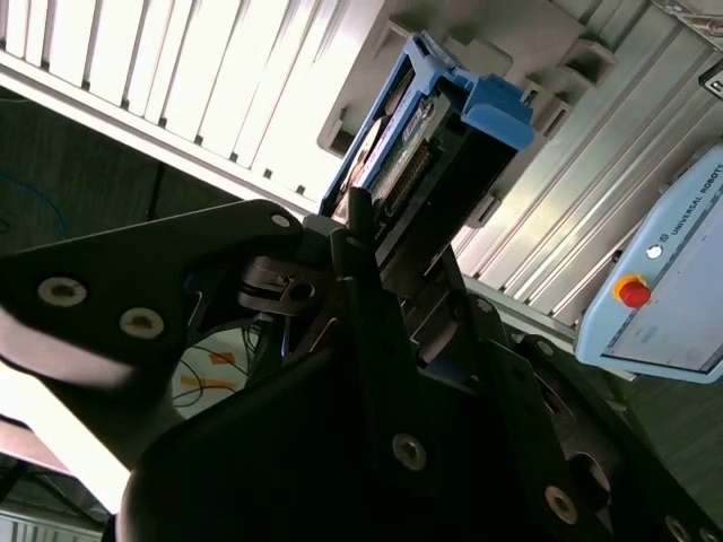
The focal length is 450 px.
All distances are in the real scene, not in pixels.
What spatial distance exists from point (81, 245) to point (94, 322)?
0.018 metres

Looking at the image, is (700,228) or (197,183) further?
(197,183)

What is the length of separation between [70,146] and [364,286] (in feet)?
5.022

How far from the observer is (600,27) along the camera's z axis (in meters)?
0.401

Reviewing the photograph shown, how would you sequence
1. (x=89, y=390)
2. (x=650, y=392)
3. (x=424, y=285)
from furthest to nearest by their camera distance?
(x=650, y=392) > (x=424, y=285) > (x=89, y=390)

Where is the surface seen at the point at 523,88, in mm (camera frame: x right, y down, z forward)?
(152, -167, 413)

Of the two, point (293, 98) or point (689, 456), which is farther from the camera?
point (689, 456)

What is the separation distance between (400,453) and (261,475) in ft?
0.068

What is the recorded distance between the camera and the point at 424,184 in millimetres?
127

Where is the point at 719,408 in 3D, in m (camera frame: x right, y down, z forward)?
(1.517, 0.591, 1.871)

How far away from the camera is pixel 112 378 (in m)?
0.066

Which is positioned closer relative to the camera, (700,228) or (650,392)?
(700,228)

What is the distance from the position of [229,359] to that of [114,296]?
1.590 metres

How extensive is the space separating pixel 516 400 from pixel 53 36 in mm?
529

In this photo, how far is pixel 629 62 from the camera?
416 mm

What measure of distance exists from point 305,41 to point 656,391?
6.671ft

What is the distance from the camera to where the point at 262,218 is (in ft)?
0.354

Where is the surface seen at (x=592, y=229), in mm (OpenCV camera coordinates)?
(267, -45, 511)

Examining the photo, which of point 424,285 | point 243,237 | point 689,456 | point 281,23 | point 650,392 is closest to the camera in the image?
point 243,237

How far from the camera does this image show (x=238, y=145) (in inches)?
18.74

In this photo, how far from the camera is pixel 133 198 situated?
4.573 feet

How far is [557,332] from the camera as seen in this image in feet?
1.958

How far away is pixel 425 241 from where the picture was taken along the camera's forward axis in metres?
0.134
